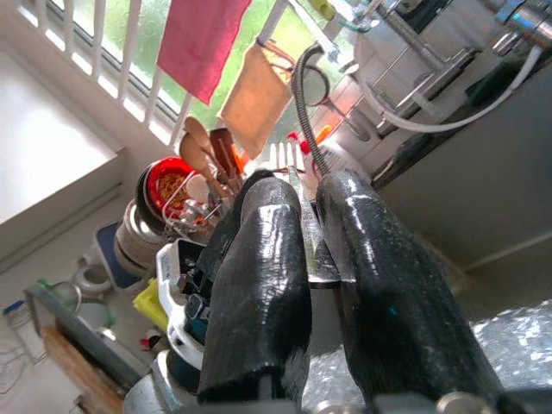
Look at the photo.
Question: please estimate depth for the surface at x=58, y=28
Measure in cm.
Answer: About 103.5 cm

Question: Q: distance between the surface at x=463, y=93 and the surface at x=58, y=28? Measure in cm.
Answer: About 112.3 cm

Question: Report the depth value at the surface at x=463, y=93. Measure in cm.
Answer: About 50.0 cm

Question: How much greater is the camera distance to the surface at x=92, y=259 than to the surface at x=260, y=194? Measure in cm.
Answer: About 106.4 cm

Question: How much more distant from the viewpoint is the surface at x=187, y=27 than the surface at x=254, y=255? Measure in cm.
Answer: About 68.0 cm

Question: At what distance from the camera does the surface at x=271, y=130 appear? Measure in cm.
Answer: About 77.4 cm

Question: Measure how far the surface at x=254, y=255 and the surface at x=260, y=194 are from each other. Measure in cm.
Answer: About 2.2 cm

